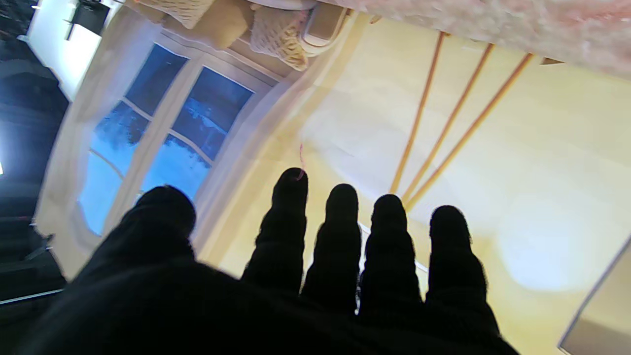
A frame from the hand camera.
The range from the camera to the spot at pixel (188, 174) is 755 mm.
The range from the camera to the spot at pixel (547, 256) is 431 mm.
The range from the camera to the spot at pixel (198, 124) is 764 mm.
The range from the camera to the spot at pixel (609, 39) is 323 mm.
